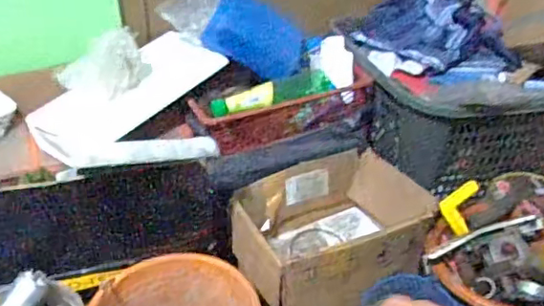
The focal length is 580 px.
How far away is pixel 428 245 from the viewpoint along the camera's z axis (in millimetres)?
976

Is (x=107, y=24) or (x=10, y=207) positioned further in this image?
(x=107, y=24)

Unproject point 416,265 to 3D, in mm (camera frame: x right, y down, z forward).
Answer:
(238, 187, 949)

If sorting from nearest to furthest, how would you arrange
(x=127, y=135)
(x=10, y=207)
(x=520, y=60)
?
(x=10, y=207), (x=127, y=135), (x=520, y=60)

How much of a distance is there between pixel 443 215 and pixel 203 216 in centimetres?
40.6

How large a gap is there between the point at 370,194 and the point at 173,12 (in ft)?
1.577

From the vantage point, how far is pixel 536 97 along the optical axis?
3.829ft

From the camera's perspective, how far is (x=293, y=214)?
1.071 m

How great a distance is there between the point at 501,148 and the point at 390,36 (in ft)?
1.046

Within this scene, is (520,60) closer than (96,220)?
No

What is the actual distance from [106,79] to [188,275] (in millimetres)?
352

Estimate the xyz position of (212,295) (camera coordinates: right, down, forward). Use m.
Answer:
(-0.097, 0.234, 0.925)

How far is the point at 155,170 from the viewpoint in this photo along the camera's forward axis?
951 millimetres

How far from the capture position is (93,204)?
914 mm

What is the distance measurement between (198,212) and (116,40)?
0.312m

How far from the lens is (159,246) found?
94.1 cm

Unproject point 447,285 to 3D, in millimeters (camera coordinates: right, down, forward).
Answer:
(272, 206, 888)

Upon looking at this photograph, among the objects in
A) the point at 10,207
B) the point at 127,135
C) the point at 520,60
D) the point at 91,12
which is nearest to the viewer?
the point at 10,207

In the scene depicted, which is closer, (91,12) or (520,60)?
(91,12)

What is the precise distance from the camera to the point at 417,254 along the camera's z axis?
95.0 centimetres

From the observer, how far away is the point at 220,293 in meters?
0.921

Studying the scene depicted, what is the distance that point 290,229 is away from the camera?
3.515 ft

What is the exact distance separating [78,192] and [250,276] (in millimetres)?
307
